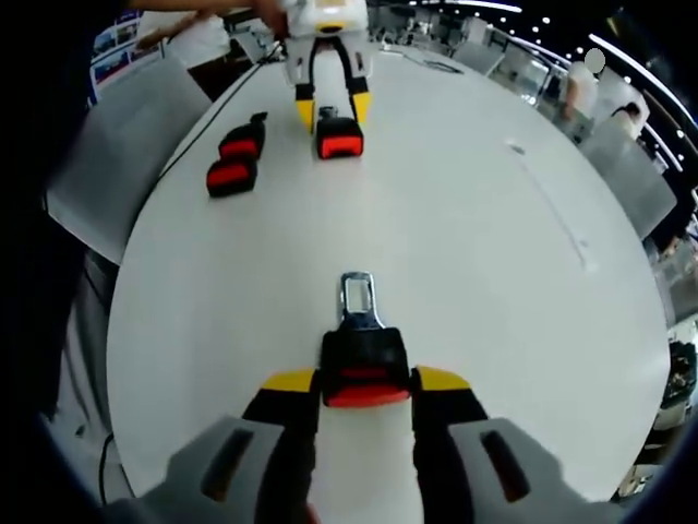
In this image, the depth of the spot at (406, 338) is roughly 15 centimeters.
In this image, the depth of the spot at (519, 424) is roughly 12 centimeters.
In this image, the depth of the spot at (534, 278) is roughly 18 centimeters.
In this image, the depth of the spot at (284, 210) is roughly 20 centimeters.
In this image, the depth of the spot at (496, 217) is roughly 22 centimeters.
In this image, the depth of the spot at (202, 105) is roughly 33 centimeters.
